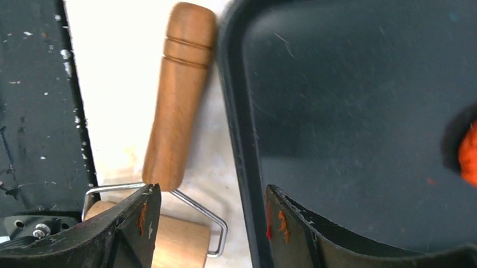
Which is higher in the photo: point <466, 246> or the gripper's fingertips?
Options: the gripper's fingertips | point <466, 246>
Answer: the gripper's fingertips
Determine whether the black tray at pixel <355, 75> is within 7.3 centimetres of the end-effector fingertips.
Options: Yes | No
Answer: No
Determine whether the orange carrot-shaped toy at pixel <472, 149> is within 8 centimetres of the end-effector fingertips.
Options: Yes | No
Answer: No
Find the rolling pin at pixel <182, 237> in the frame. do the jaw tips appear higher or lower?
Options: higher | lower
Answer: higher
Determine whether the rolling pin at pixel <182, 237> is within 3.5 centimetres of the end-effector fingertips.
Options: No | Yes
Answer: No
